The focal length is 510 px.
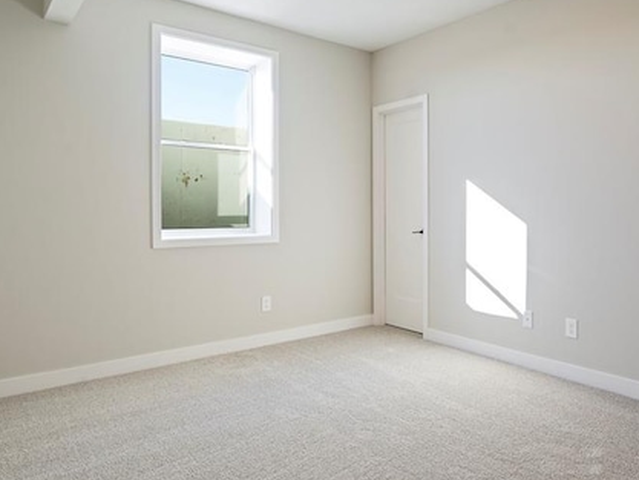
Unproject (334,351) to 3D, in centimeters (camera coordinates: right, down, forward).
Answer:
(14, 91, 426)

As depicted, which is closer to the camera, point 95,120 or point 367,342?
point 95,120

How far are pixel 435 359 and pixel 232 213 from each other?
2.14 metres

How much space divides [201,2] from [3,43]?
1346mm

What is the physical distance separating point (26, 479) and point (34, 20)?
8.94 ft

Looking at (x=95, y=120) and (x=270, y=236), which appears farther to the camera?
(x=270, y=236)

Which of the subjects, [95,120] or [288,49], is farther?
[288,49]

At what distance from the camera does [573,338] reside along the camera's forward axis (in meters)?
3.34

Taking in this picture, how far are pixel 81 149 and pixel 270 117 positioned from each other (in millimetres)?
1501

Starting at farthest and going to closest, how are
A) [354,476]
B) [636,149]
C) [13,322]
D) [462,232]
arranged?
[462,232], [13,322], [636,149], [354,476]

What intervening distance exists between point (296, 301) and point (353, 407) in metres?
1.74

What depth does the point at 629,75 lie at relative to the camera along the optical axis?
2.91m

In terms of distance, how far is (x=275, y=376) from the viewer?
3715mm

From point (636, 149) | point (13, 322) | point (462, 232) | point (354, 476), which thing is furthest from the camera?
point (462, 232)

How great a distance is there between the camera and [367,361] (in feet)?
13.0

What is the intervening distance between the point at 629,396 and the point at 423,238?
82.3 inches

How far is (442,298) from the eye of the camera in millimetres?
4417

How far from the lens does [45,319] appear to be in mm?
3638

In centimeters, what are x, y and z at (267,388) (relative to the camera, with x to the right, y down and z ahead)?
(-32, 97, 348)

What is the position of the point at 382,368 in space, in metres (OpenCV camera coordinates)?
(0.48, 0.94, 3.78)

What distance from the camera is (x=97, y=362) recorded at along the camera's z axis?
3817 millimetres

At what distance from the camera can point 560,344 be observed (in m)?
3.43

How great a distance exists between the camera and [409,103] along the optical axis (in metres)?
4.60
